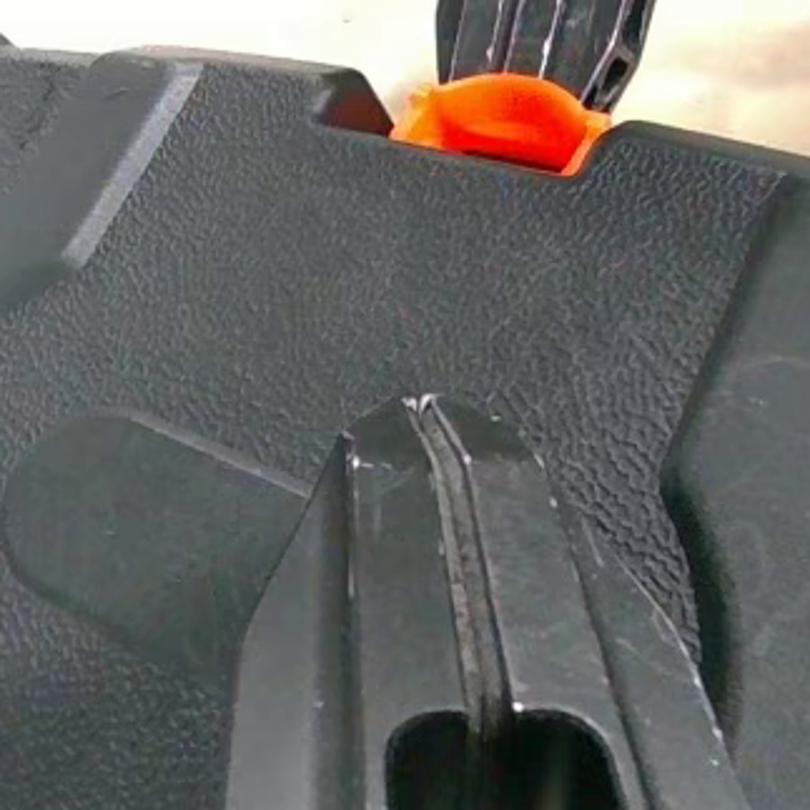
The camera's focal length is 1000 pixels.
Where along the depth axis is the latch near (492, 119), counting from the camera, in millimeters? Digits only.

144

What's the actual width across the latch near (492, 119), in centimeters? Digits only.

1.2

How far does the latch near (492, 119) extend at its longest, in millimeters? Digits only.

30

